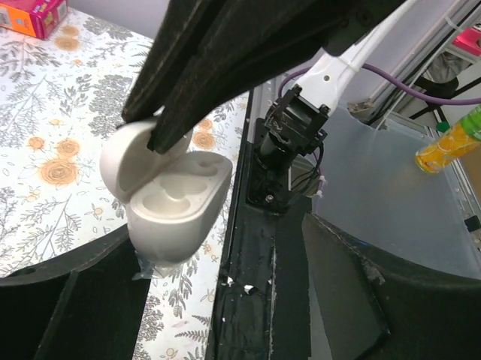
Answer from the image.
Operator: How far off is the white charging case at column 173, row 193 from whoever took this picture?
Robot: about 103 mm
Operator: Camera view: the white charging case at column 173, row 193 left or right of the gripper?
Robot: left
